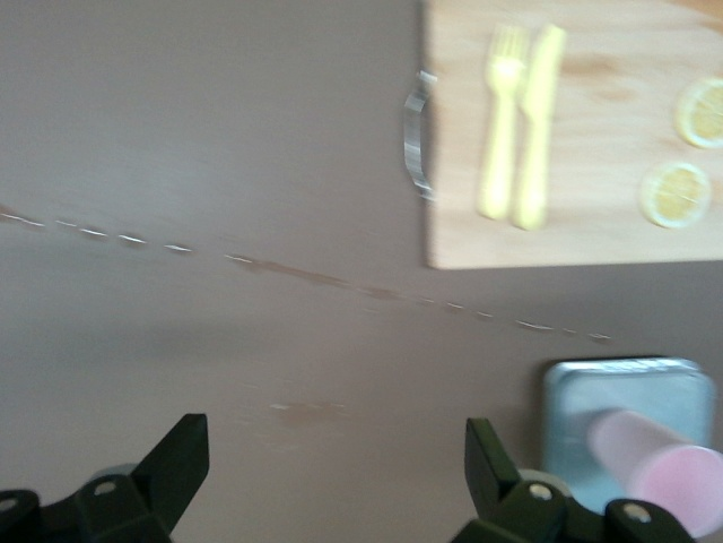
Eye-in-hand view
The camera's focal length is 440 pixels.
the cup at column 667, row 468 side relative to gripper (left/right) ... Right
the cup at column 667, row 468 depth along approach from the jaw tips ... 15.6 cm
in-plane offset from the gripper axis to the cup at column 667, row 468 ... 23.8 cm to the right; 9.7 cm down
